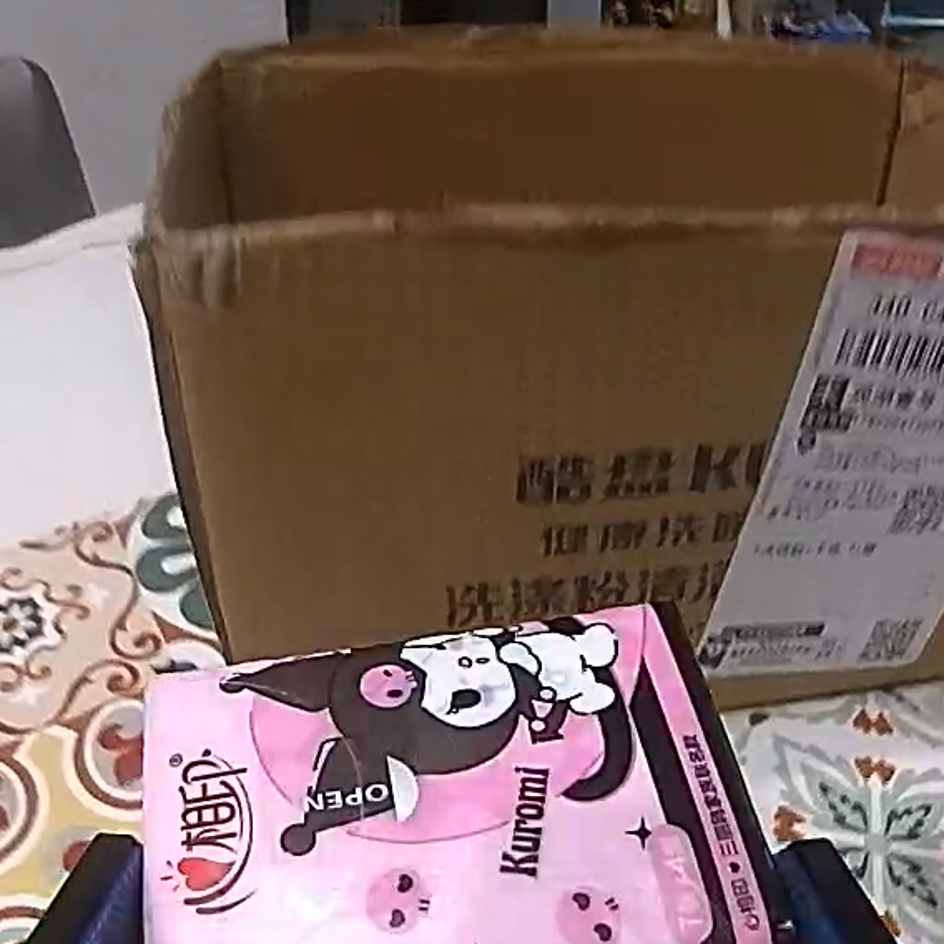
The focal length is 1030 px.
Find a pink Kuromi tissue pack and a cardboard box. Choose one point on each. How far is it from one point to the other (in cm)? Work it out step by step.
Pink Kuromi tissue pack: pixel (486, 841), depth ≈ 11.2 cm
Cardboard box: pixel (486, 301), depth ≈ 17.9 cm
Difference across the image ≈ 8.0 cm
Depth difference = 17.9 - 11.2 = 6.7 cm
Distance = √(difference across the image² + depth difference²) = √(8.0² + 6.7²) = 10.4 cm
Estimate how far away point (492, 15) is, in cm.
278.3
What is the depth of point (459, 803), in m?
0.11
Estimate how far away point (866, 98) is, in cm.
29.5
